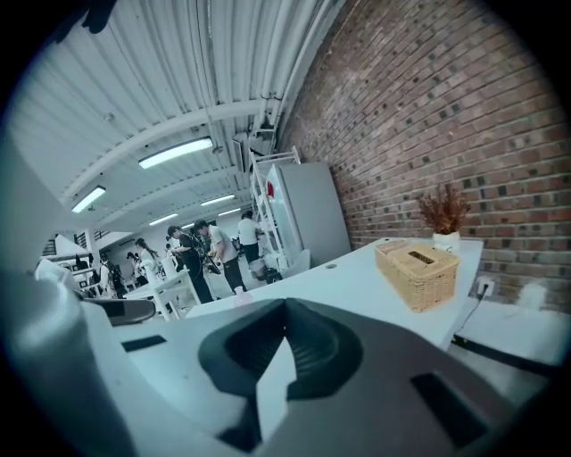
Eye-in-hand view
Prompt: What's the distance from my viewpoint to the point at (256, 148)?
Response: Its depth is about 90.7 in.

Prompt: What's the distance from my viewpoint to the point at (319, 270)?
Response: Its depth is about 26.1 in.

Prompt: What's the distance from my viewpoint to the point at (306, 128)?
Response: Its depth is about 56.2 in.

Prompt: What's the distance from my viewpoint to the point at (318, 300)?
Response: Its depth is about 16.6 in.

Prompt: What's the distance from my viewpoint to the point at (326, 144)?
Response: Its depth is about 48.2 in.

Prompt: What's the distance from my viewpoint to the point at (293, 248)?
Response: Its depth is about 49.0 in.

